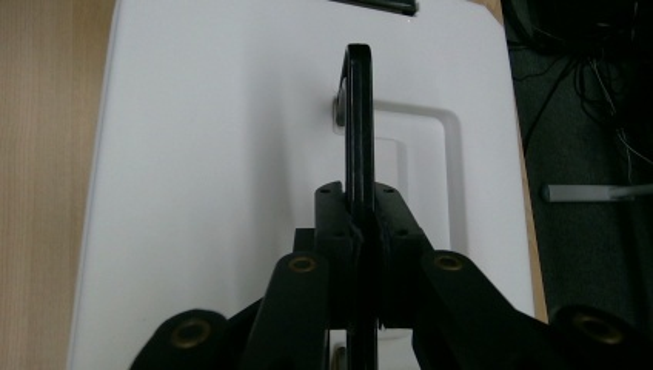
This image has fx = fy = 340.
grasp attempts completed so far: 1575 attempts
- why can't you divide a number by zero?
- because no number multiplied by zero can give you back a nonzero number, and zero divided by zero has no single answer.
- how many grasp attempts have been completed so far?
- 1575 attempts
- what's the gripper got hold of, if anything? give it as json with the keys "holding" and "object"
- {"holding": true, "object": "thin black flat object seen edge-on"}
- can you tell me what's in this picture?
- a black gripper holds a thin black object over a white panel with a recessed outline, with a wooden surface to the left and a dark floor with cables to the right.
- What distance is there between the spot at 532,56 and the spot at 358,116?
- I get 165.4 cm.
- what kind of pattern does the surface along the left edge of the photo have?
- it has a light brown wood grain pattern.
